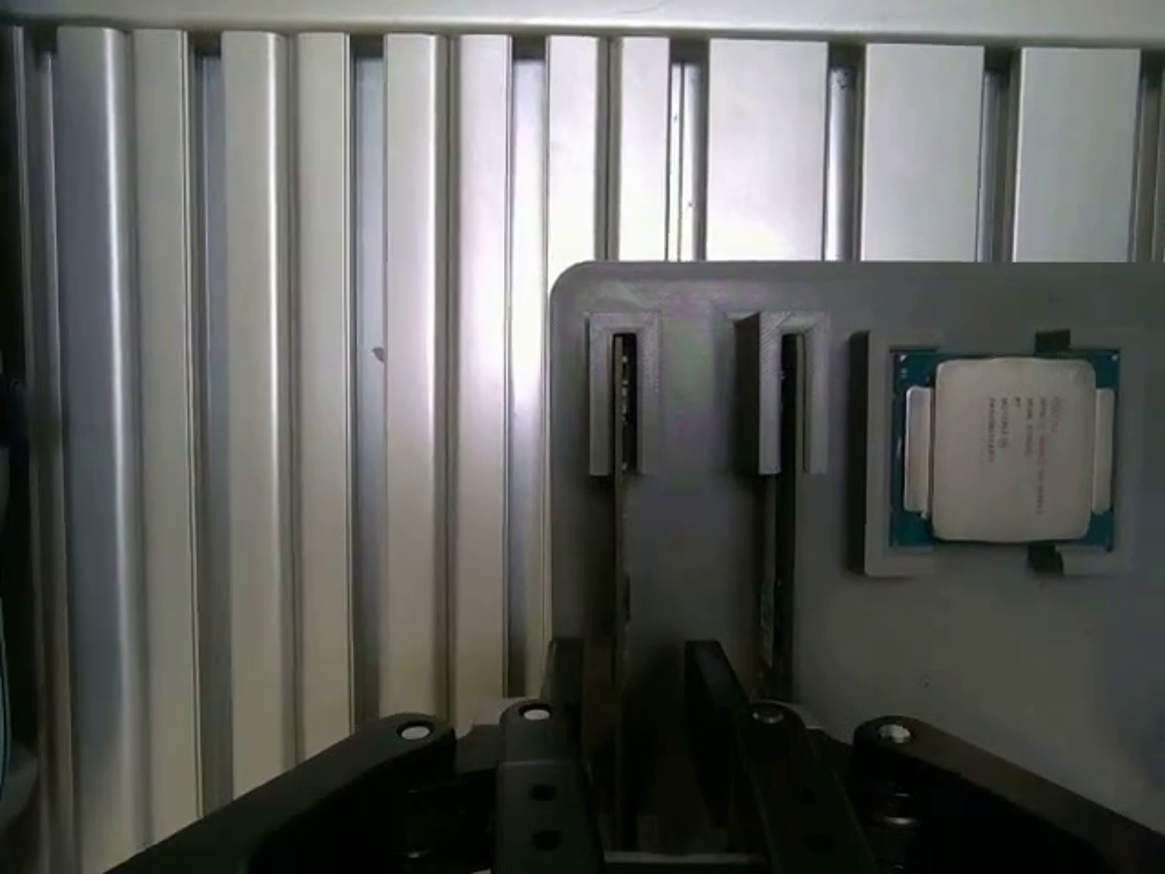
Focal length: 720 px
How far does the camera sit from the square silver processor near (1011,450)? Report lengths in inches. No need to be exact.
6

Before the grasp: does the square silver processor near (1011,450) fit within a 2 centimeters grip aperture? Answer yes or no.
no

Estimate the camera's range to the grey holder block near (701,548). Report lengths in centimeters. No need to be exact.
18

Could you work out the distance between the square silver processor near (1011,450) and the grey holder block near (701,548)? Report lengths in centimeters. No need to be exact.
7

